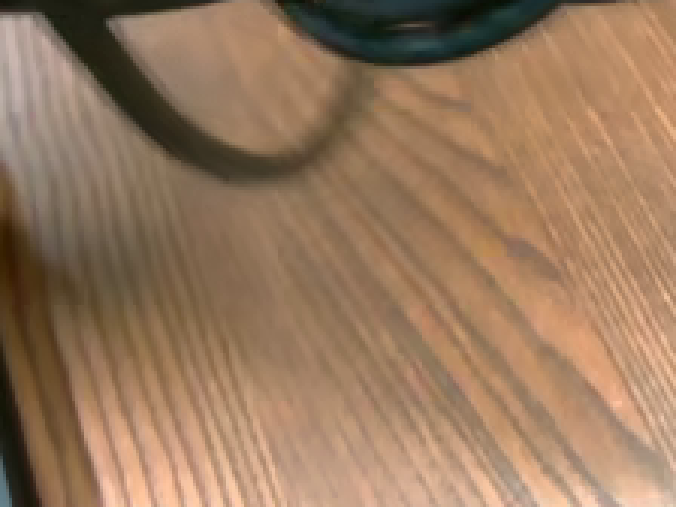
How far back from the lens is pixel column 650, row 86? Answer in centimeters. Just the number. 36.6
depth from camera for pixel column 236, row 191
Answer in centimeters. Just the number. 39.9
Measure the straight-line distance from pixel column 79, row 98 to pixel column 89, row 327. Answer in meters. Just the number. 0.109
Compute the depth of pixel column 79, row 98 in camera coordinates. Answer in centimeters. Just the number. 44.2
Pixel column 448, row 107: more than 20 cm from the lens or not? yes
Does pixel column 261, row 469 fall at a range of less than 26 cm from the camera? no
